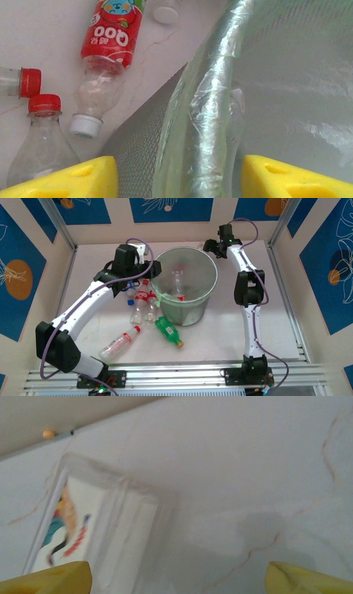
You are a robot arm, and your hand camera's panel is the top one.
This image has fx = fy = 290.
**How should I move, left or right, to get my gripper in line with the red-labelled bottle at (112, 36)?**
left

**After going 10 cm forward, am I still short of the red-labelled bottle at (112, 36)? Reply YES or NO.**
YES

